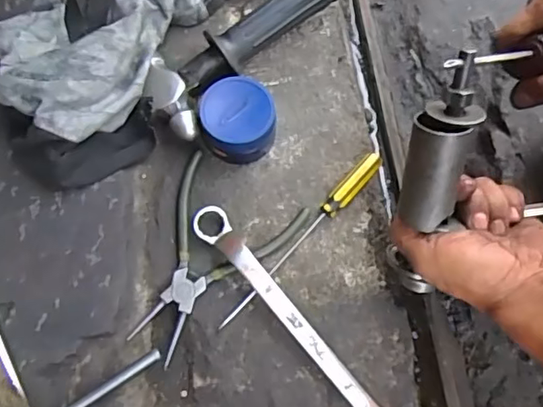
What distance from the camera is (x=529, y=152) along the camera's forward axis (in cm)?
47.5

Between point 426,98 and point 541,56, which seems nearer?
point 541,56

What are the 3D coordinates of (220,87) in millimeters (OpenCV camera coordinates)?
(-41, -95, 436)

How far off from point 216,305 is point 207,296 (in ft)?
0.03

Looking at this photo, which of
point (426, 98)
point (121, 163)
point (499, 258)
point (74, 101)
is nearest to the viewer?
point (499, 258)

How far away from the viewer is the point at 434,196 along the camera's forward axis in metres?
0.36

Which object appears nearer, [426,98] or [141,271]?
[141,271]

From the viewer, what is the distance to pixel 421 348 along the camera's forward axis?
16.95 inches

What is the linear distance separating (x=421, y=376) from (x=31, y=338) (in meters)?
0.30

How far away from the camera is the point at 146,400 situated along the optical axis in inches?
16.35

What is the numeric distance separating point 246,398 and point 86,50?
289mm

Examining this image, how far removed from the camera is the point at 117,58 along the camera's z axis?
0.42 meters

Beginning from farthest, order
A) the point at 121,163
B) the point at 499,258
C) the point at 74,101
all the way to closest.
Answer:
the point at 121,163, the point at 74,101, the point at 499,258

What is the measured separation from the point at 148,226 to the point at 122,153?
67 millimetres

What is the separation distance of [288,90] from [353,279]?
0.18 m

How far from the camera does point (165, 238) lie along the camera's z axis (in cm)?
44.5

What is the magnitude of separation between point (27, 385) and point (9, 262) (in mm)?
96

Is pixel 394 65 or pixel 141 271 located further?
pixel 394 65

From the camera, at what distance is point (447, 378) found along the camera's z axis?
42.6cm

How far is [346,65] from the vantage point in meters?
0.49

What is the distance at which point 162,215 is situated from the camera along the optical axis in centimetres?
45.0

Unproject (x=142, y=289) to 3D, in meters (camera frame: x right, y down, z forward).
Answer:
(-0.103, 0.068, 0.433)

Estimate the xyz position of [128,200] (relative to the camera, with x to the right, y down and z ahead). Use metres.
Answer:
(-0.119, -0.003, 0.449)
